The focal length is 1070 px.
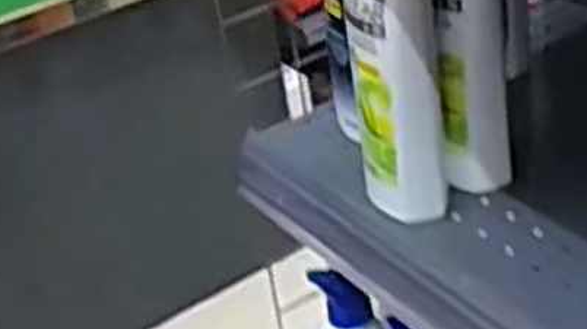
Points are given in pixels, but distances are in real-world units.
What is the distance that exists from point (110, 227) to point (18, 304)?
0.23m

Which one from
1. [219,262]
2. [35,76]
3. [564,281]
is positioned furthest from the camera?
[219,262]

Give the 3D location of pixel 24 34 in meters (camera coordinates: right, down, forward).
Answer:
(-0.488, -0.238, 2.000)

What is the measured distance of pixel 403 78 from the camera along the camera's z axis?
0.64 metres

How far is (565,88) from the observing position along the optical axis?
93.5 centimetres

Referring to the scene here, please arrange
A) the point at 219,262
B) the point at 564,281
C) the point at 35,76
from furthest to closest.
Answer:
the point at 219,262
the point at 35,76
the point at 564,281

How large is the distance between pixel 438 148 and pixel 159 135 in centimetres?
155.9

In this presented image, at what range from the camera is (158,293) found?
227.0 centimetres

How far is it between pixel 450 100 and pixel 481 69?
28mm

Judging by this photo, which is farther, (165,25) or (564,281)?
(165,25)

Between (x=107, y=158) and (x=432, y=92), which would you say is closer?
(x=432, y=92)

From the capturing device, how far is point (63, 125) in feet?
6.95

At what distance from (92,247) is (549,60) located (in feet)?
4.69

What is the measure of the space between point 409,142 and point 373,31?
0.08 m

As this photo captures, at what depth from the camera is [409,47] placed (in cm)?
63.5

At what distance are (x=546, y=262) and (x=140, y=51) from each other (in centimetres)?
158.3

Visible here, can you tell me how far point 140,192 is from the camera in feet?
7.28

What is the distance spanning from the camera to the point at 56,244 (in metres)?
2.18

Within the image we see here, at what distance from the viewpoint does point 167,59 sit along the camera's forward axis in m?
2.17

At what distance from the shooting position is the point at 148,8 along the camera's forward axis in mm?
2117

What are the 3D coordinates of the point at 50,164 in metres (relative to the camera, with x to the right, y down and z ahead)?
(-0.470, -0.001, 2.131)

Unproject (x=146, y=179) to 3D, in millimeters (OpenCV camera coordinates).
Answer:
(-297, 29, 2219)

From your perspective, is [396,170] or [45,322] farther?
[45,322]
